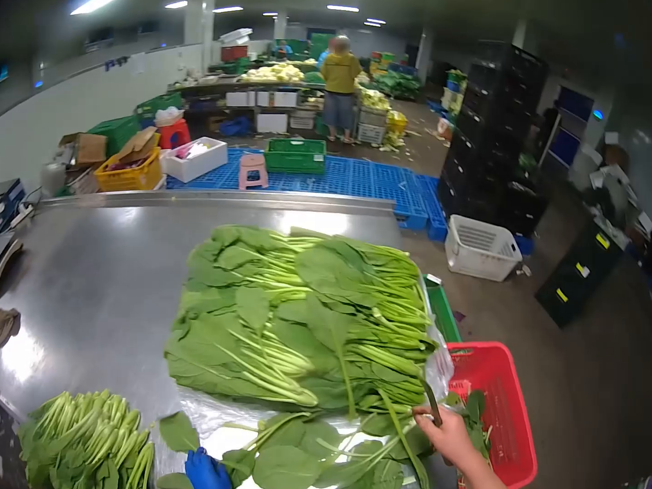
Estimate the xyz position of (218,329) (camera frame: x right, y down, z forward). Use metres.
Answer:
(-0.213, 0.163, 0.504)

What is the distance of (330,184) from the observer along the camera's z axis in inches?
99.60

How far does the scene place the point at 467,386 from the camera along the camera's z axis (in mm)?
1052

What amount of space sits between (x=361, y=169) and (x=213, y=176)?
5.033ft

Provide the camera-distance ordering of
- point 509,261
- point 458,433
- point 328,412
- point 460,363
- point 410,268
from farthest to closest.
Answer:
point 509,261 > point 460,363 > point 410,268 > point 328,412 > point 458,433

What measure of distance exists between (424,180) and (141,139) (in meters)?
2.77

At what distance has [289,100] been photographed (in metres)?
3.66

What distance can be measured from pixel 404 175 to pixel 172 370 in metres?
2.92

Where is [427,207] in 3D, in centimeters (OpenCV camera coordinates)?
(95.0, -35.5, 251.2)

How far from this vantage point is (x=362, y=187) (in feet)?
8.51

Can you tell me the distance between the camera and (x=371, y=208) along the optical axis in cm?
115.4

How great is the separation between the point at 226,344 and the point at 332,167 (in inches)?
100.99

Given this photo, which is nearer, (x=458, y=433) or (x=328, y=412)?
(x=458, y=433)

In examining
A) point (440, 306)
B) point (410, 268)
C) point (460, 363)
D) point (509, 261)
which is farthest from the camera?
point (509, 261)

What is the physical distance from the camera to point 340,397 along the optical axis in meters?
0.48

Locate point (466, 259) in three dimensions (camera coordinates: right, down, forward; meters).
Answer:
(1.063, 0.107, 1.937)

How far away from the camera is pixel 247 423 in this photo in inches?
19.67

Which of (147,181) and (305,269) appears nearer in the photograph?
(305,269)

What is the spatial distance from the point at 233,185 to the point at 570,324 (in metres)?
3.22

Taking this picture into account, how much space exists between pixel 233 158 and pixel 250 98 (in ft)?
4.53

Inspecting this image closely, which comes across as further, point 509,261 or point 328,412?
point 509,261

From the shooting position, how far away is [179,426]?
0.47m

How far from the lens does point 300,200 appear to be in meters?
1.14
